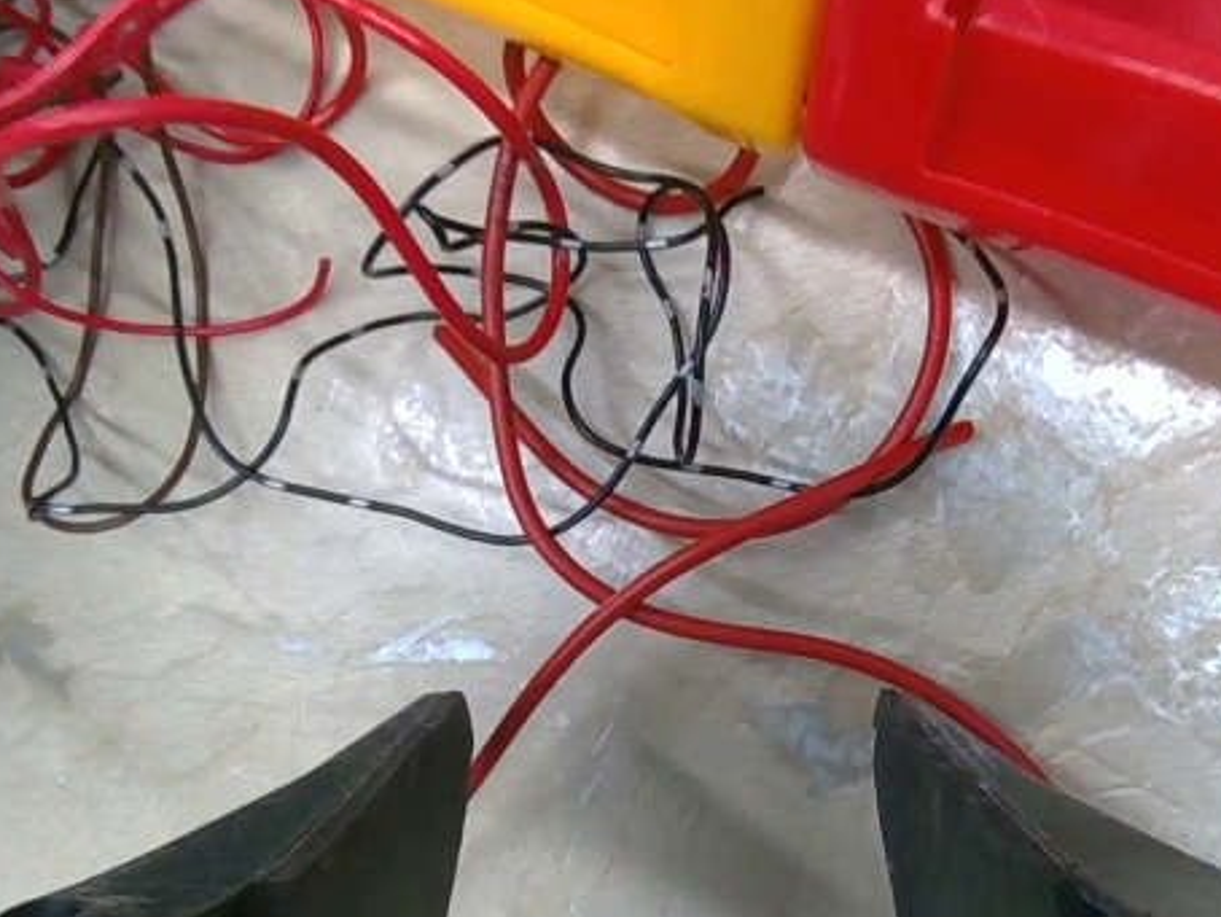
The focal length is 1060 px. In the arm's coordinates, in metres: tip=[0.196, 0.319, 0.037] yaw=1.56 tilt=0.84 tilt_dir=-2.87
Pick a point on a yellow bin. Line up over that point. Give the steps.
Yellow bin: at (695, 14)
Going straight down, the gripper lands at: (714, 687)
Gap right in the image ≈ 0.010 m
Gap up in the image ≈ 0.085 m
Image right, in the arm's axes = (cos(yaw), sin(yaw)) = (cos(1.56), sin(1.56)) = (0.011, 1.000)
Image up, in the arm's axes = (-sin(yaw), cos(yaw)) = (-1.000, 0.011)
Move = gap right × image right + gap up × image up = 0.010 × (0.011, 1.000) + 0.085 × (-1.000, 0.011) = (-0.085, 0.011) m
Target = tip + move = (0.196, 0.319) + (-0.085, 0.011) = (0.111, 0.330) m
Length of the move = √((-0.085)² + 0.011²) = 0.086 m
Lined up before the move (within 0.02 m)? 0.086 ≥ 0.02, so no
